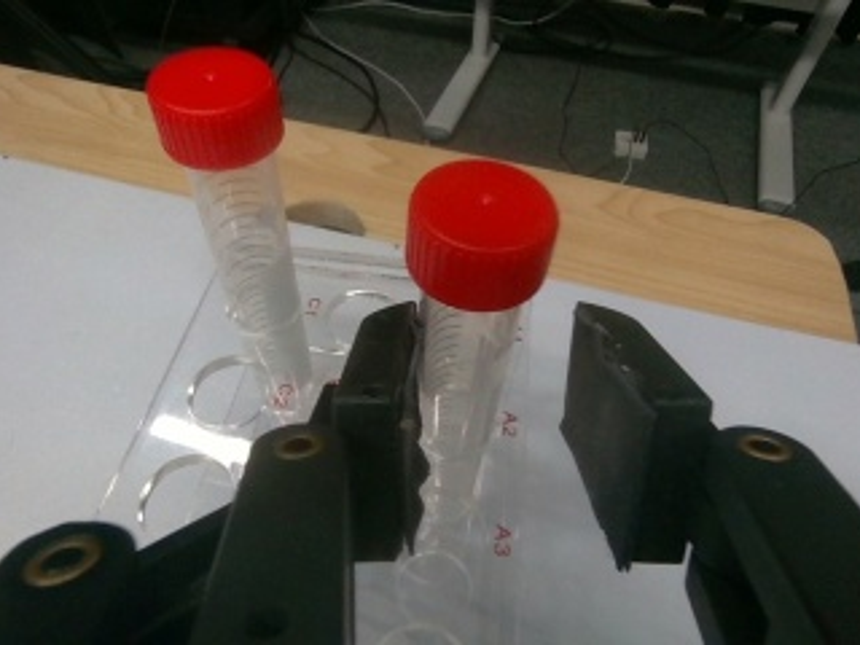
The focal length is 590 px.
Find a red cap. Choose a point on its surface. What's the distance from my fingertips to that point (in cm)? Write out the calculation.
Where the fingertips would meet: at (483, 356), depth ≈ 11.2 cm
Red cap: at (482, 208), depth ≈ 7.8 cm
Forward = object depth − fingertip depth = 7.8 − 11.2 = -3.4 cm
Right of the fingertips ≈ -0.3 cm
Down from the fingertips ≈ -2.2 cm
Straight-line distance = √(forward² + right² + down²) = √((-3.4)² + (-0.3)² + (-2.2)²) = 4.1 cm
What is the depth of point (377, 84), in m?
1.492
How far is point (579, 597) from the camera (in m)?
0.168
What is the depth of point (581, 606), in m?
0.166
